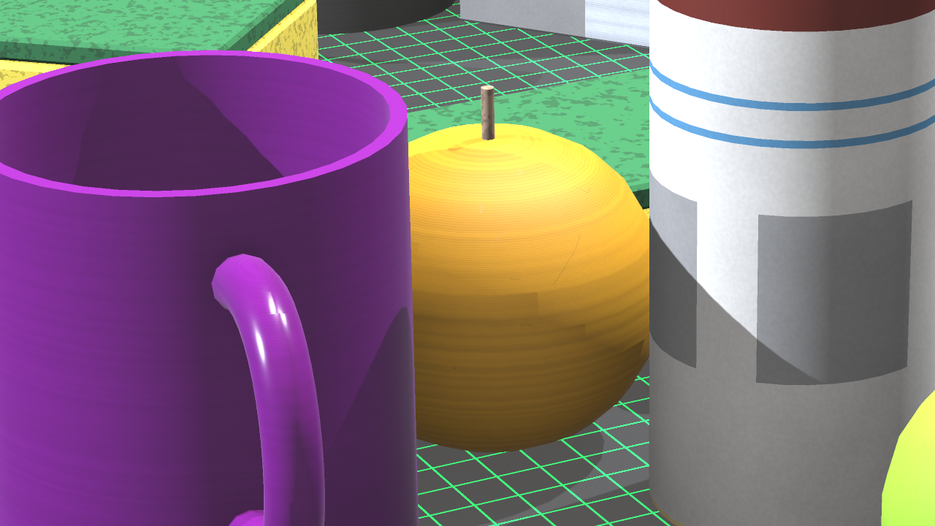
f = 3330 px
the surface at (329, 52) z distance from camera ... 88.9 cm.
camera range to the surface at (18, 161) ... 60.4 cm.
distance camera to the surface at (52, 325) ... 56.3 cm.
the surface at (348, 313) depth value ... 56.9 cm.
